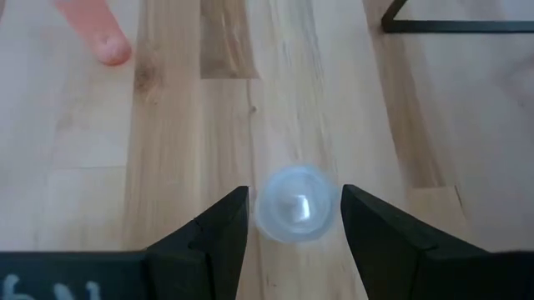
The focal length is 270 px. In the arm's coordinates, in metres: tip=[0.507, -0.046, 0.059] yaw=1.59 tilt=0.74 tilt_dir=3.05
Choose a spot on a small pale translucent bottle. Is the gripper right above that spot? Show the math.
Small pale translucent bottle: at (297, 203)
Where the gripper would land: (296, 197)
Error right in the picture ≈ -0.001 m
Error up in the picture ≈ -0.004 m
Picture right, in the arm's axes = (cos(yaw), sin(yaw)) = (cos(1.59), sin(1.59)) = (-0.019, 1.000)
Picture up, in the arm's axes = (-sin(yaw), cos(yaw)) = (-1.000, -0.019)
Move = error right * picture right + error up * picture up = -0.001 * (-0.019, 1.000) + (-0.004) * (-1.000, -0.019) = (0.004, -0.001) m
Goal = tip + move = (0.507, -0.046) + (0.004, -0.001) = (0.511, -0.047) m
Length of the move = sqrt(0.004^2 + (-0.001)^2) = 0.004 m
Lined up (within 0.02 m)? 0.004 < 0.02, so yes
